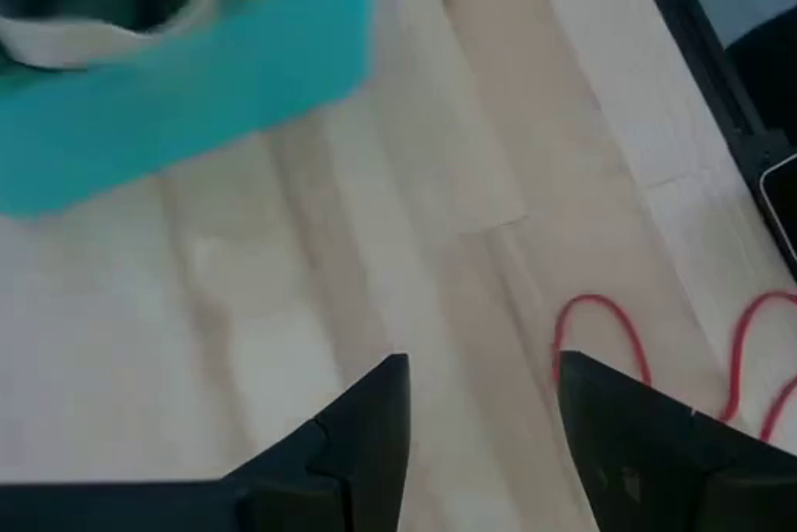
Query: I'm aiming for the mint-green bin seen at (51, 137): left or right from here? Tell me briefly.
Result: Looks like left.
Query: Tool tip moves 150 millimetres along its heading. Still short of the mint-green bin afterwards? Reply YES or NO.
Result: NO
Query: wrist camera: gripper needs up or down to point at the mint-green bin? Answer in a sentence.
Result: Go up.
